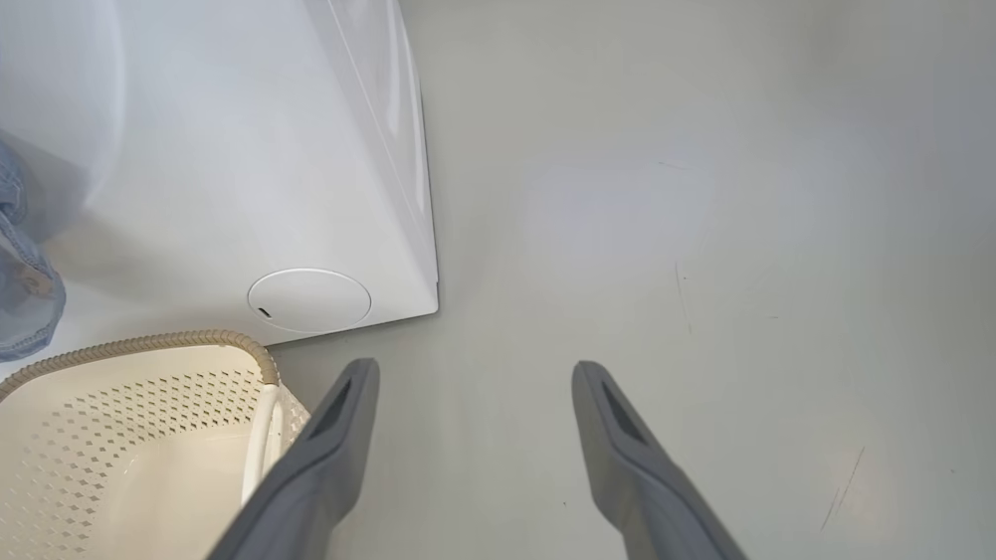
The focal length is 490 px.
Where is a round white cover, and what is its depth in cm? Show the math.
Location: (308, 299)
Opposite edges: (248, 301), (371, 301)
Size in pixels = 371 - 248 = 123 px
Physical size: about 10.8 cm
Depth = focal length * physical size / size in pixels = 490 * 10.8 / 123 = 43.0 cm
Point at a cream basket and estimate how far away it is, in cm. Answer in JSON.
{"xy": [92, 453], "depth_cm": 44.3}
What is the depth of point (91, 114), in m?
0.276
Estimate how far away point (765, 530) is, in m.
0.339
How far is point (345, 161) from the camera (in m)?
0.311
